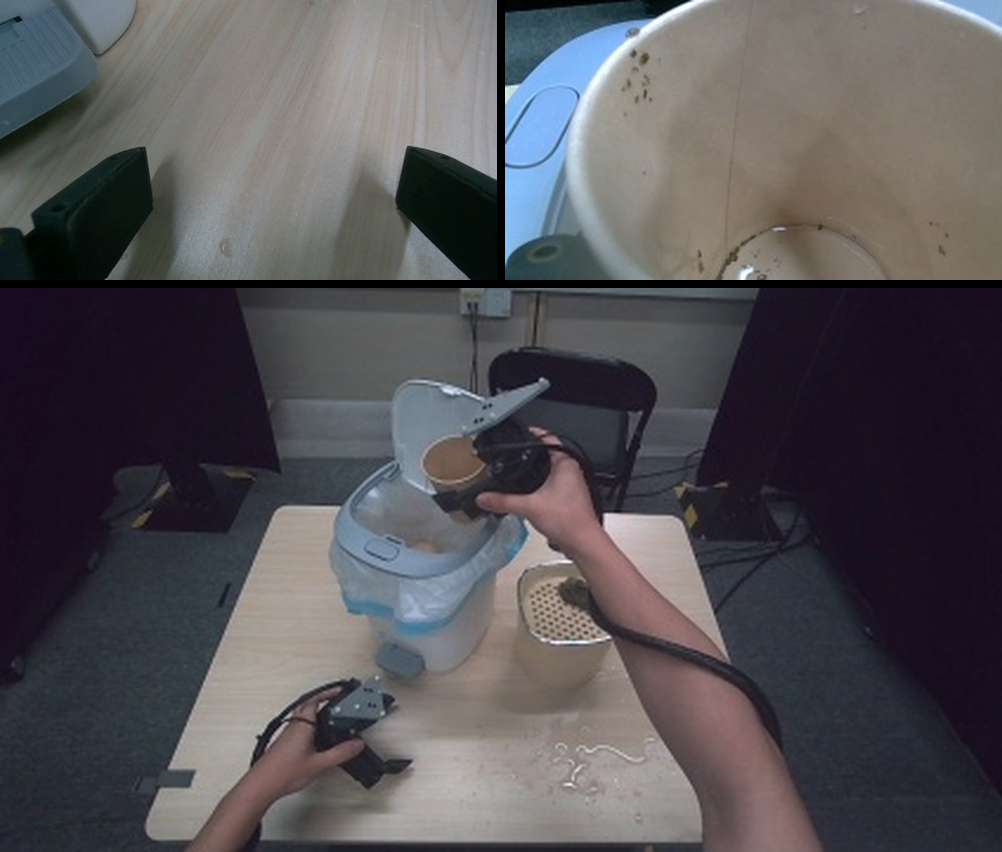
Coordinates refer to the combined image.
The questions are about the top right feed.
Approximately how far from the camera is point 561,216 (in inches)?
5.69

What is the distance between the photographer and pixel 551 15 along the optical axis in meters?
1.53

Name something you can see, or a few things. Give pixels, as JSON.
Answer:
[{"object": "paper cup", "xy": [838, 173]}]

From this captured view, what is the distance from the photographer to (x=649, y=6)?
5.281 ft

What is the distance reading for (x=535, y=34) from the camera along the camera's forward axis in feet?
4.79

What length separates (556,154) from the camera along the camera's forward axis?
0.15 m

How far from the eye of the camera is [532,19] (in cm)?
150.3

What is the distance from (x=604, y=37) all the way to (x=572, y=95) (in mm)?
41

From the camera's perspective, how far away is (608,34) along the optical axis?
7.74 inches

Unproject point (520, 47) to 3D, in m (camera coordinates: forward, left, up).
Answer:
(1.414, 0.802, 0.321)

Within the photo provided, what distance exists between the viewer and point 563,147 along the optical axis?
15.1 centimetres

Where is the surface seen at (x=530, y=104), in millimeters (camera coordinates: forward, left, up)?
(165, 90, 14)
